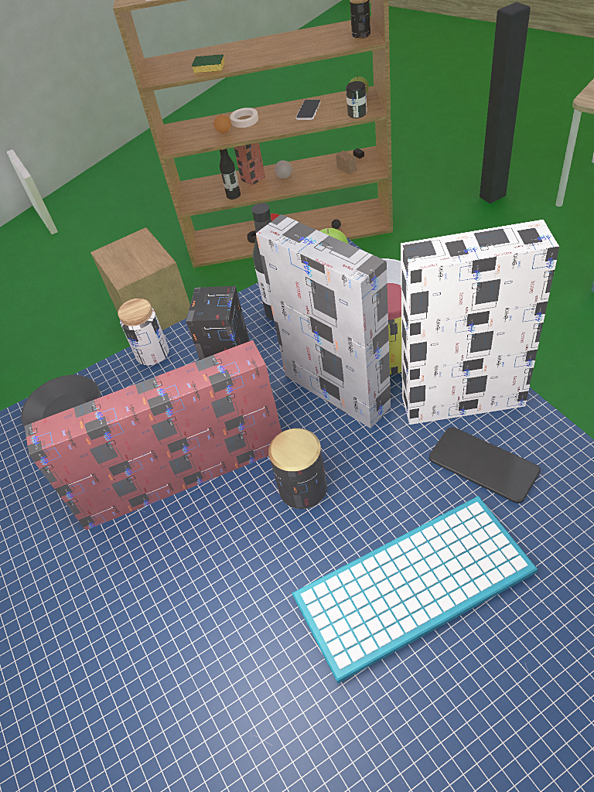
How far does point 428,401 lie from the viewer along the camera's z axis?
1030mm

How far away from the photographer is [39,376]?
2.62 metres

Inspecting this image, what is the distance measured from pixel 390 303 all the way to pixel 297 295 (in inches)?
6.54

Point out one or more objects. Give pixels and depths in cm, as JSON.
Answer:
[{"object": "box", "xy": [158, 435], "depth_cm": 93.4}]

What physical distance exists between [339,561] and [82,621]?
368mm

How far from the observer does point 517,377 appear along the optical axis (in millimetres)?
1007

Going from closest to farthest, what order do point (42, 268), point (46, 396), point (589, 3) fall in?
point (46, 396)
point (42, 268)
point (589, 3)

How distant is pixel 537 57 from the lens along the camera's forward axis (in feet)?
12.36

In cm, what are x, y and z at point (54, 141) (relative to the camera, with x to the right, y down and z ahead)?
(-123.1, -129.0, 338.3)

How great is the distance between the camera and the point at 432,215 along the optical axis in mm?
2957

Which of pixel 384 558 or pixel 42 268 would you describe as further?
pixel 42 268

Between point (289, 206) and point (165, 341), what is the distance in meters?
2.08

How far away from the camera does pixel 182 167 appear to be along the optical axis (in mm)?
3488

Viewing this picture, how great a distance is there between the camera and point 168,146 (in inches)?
101.08

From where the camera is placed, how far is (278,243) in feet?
3.01

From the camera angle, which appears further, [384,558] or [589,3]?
[589,3]

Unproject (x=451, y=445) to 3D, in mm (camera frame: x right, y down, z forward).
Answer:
(238, 76, 1026)

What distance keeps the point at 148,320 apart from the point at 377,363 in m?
0.42
